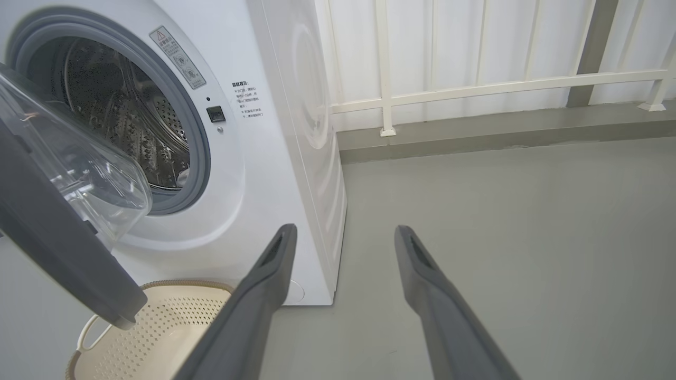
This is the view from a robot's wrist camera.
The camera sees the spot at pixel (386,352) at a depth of 47.3 cm.
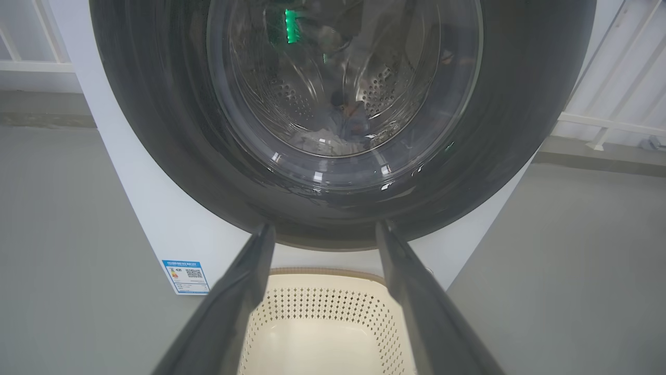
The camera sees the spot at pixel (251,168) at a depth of 32.5 cm.
